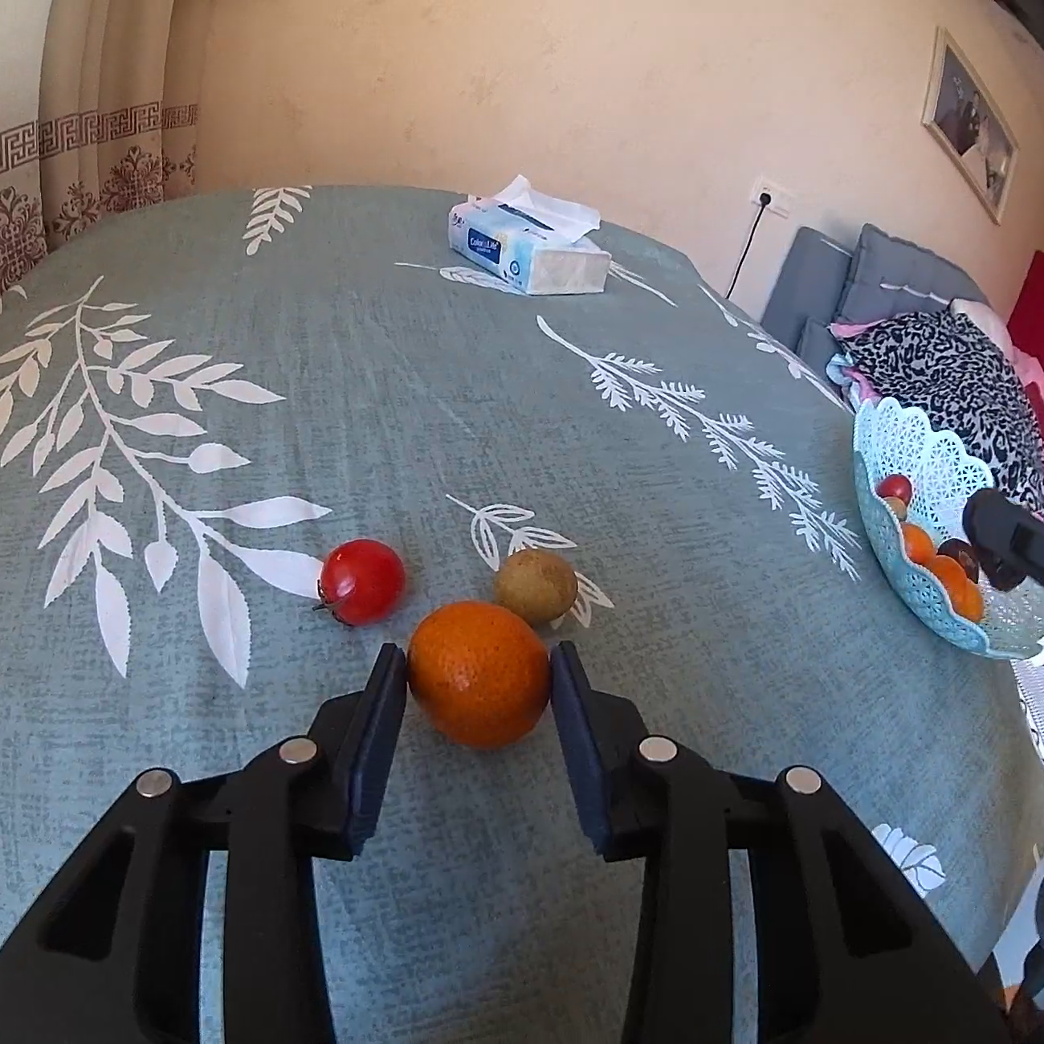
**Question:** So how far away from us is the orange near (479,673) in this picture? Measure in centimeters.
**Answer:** 10.9 cm

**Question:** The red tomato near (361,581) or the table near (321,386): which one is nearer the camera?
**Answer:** the red tomato

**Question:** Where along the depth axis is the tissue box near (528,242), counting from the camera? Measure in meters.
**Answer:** 0.335 m

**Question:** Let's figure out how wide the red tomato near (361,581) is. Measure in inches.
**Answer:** 1.1 in

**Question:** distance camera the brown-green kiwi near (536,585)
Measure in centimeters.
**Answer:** 15.8 cm

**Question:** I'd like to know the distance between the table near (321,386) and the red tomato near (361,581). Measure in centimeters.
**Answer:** 13.6 cm

